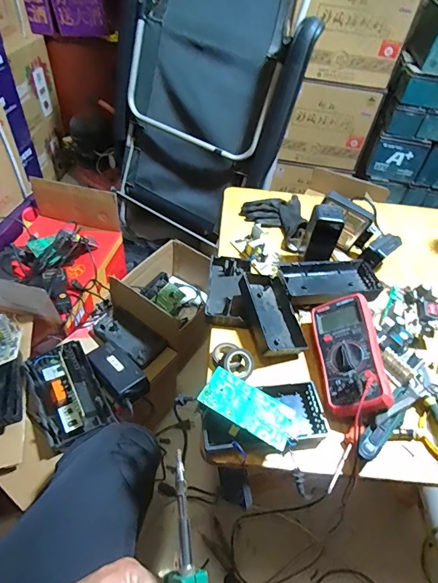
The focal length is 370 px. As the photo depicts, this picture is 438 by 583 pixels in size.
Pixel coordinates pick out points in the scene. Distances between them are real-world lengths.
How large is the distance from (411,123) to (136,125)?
93.1 centimetres

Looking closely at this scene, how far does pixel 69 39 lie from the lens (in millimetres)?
1489

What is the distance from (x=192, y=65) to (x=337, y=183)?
69.1cm

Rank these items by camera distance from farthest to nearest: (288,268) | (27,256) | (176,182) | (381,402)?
(176,182)
(27,256)
(288,268)
(381,402)

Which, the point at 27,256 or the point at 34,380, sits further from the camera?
the point at 27,256

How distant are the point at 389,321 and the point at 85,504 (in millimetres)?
563

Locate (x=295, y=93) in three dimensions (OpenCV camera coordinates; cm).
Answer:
(19.0, -49.4, 92.6)

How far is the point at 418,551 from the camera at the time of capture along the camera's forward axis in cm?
91.9

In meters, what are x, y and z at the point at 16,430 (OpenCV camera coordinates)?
(-0.399, 0.273, 0.731)

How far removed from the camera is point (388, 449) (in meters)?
0.52

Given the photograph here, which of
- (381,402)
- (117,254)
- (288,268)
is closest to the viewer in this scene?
(381,402)

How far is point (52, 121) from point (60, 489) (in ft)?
5.15

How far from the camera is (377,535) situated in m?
0.97

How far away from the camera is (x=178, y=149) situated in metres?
1.22

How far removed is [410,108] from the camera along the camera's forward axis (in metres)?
1.23

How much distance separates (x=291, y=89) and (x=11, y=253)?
84.1cm

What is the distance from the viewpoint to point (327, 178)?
58.35 inches

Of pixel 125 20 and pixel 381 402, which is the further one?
pixel 125 20

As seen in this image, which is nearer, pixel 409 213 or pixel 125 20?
pixel 409 213

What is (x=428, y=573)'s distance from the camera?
0.89m

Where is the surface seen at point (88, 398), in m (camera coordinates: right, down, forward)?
(-0.281, 0.231, 0.805)

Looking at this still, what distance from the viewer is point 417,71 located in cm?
118.1

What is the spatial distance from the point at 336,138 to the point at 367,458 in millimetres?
1244
